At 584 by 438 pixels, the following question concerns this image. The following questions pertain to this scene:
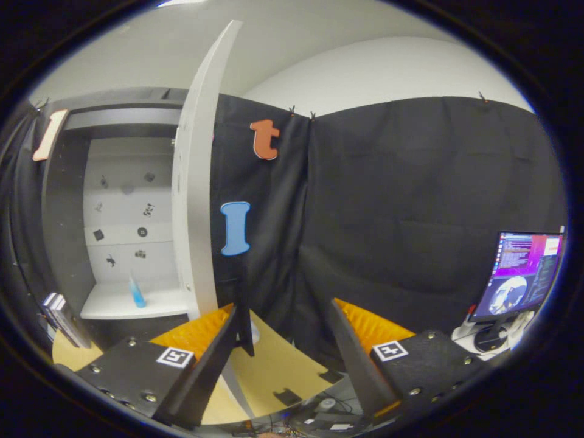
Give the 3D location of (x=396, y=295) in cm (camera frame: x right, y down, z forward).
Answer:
(44.5, 35.8, 69.5)

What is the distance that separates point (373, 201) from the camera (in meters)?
0.84

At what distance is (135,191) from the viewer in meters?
0.57

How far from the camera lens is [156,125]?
14.99 inches

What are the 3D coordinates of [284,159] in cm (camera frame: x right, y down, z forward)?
(-4.1, -40.0, 111.3)

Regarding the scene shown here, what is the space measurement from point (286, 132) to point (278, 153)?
171 mm

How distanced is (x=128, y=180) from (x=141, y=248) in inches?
11.88

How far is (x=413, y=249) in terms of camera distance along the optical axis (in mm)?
682

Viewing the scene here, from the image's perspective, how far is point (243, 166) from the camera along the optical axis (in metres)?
0.97

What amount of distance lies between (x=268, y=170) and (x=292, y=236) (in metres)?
0.45

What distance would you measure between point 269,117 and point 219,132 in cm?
34.9

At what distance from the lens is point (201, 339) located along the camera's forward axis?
0.270 feet

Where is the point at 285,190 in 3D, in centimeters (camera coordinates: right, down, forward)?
(-3.5, -18.5, 109.8)

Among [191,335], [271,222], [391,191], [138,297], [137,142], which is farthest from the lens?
[271,222]

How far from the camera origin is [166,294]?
505 mm

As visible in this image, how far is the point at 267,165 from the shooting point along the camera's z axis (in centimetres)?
107.1

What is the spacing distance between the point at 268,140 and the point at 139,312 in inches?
43.03

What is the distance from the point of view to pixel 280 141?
3.628 ft

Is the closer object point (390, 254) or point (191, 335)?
point (191, 335)

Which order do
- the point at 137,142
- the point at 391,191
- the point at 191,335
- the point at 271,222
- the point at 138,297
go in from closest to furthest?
1. the point at 191,335
2. the point at 138,297
3. the point at 137,142
4. the point at 391,191
5. the point at 271,222

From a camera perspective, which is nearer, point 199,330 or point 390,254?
point 199,330

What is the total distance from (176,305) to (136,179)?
0.54 metres
